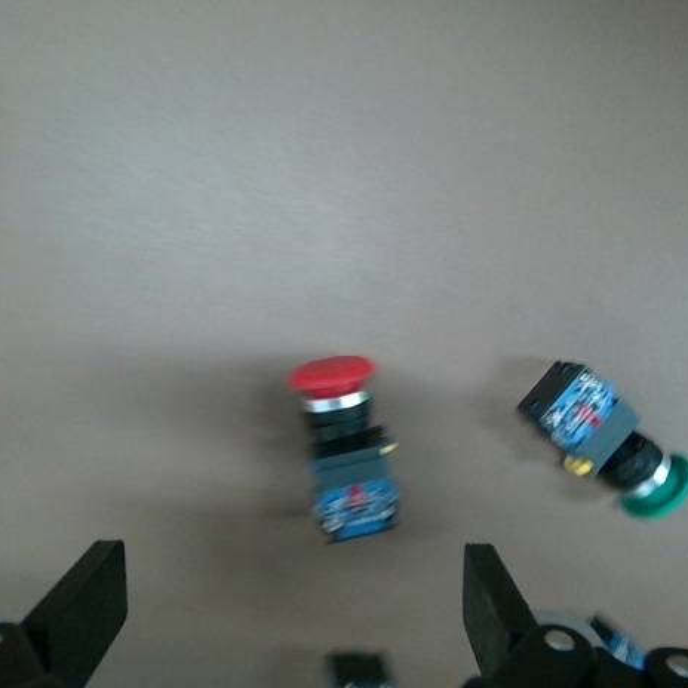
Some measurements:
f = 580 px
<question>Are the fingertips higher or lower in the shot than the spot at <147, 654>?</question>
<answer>Higher.</answer>
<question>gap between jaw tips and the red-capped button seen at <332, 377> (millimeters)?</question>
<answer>Approximately 98 millimeters.</answer>
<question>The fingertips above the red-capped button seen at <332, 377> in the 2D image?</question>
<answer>No.</answer>
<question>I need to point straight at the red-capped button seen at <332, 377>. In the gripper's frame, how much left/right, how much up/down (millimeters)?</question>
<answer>10 millimeters right, 38 millimeters up.</answer>
